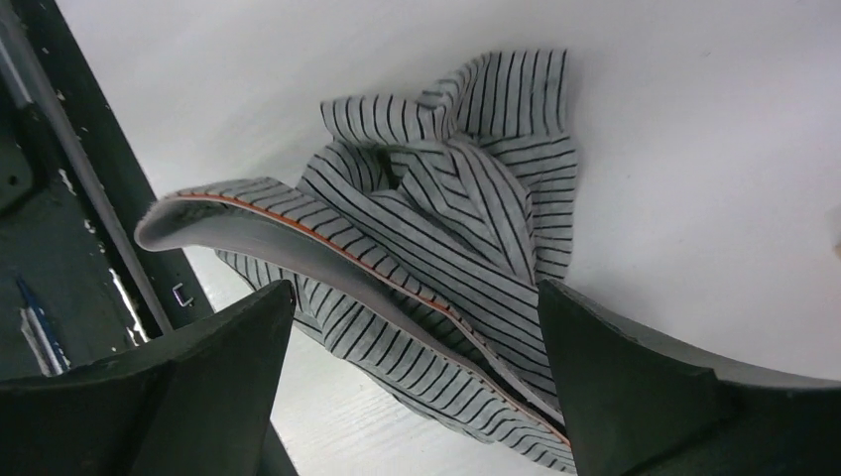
In the pointing direction, the distance still to close between the jaws and the grey striped underwear is three centimetres.
